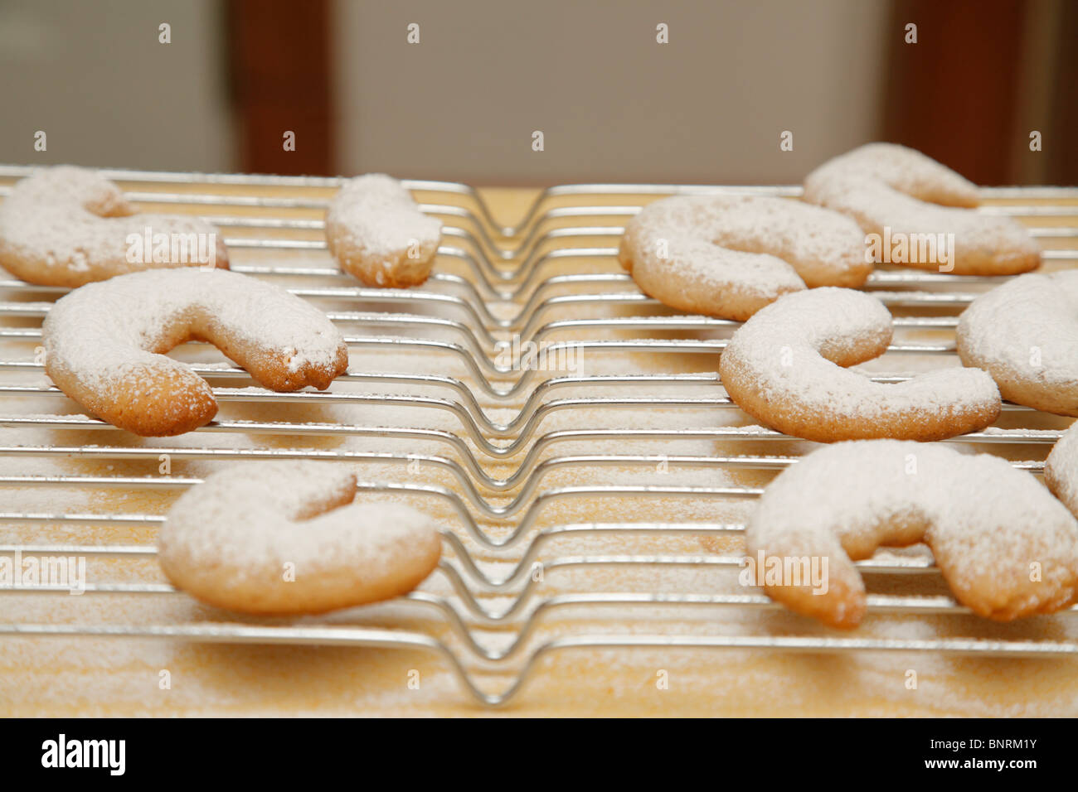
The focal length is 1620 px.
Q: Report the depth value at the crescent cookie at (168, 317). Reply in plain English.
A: The depth of the crescent cookie at (168, 317) is 0.341 meters.
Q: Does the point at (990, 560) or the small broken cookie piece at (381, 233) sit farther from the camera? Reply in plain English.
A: Of the point at (990, 560) and the small broken cookie piece at (381, 233), the one with the larger depth is the small broken cookie piece at (381, 233).
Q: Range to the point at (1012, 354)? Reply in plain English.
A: The camera sees the point at (1012, 354) at a depth of 0.336 meters.
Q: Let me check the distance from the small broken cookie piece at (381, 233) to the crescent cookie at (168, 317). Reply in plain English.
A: The distance separating the small broken cookie piece at (381, 233) and the crescent cookie at (168, 317) is roughly 0.060 meters.
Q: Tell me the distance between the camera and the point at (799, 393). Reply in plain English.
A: The point at (799, 393) lies at roughly 0.321 meters from the camera.
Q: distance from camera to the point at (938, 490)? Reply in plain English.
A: The point at (938, 490) sits 0.292 meters from the camera.
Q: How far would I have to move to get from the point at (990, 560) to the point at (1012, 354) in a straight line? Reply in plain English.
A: The direct distance between the point at (990, 560) and the point at (1012, 354) works out to 0.069 meters.
